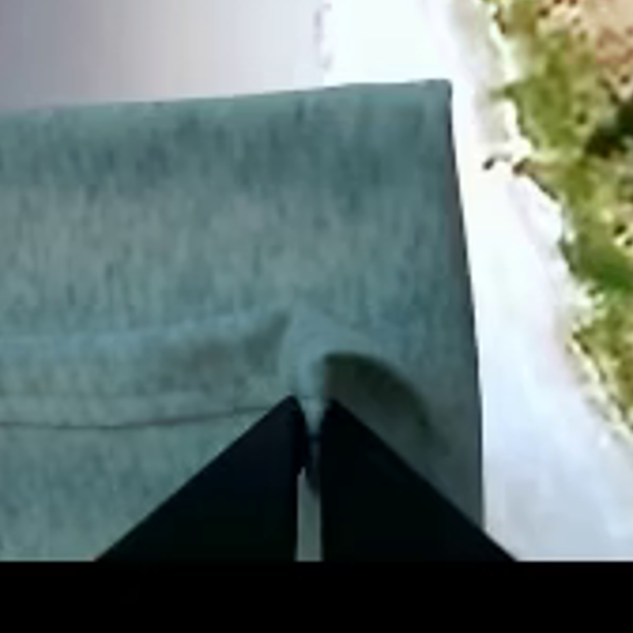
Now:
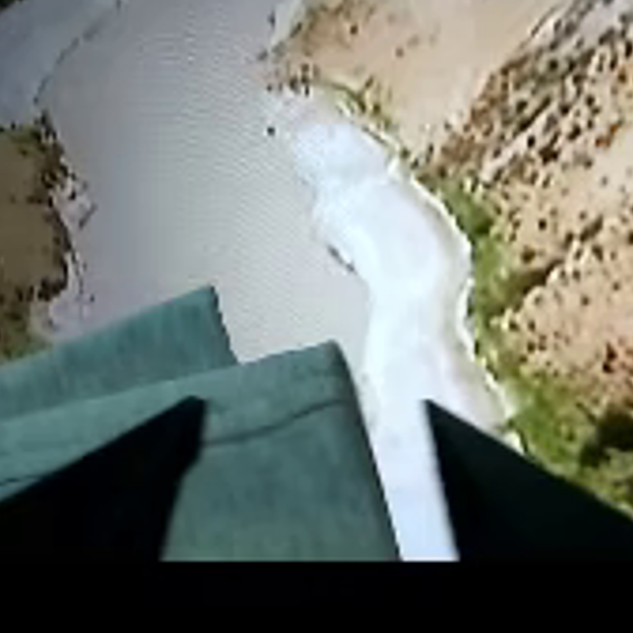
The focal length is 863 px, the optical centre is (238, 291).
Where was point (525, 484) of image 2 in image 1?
on the gripper
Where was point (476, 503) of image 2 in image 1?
on the gripper
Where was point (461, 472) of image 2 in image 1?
on the gripper
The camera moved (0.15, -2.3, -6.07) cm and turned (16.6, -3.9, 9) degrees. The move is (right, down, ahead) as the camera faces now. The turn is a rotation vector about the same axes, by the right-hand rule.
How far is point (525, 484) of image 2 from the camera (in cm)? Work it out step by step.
Same point in image 1: it moves with the camera, so can't triangulate
Estimated depth ≈ 12.6 cm
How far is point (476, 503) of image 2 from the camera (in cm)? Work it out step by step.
Same point in image 1: it moves with the camera, so can't triangulate
Estimated depth ≈ 13.3 cm
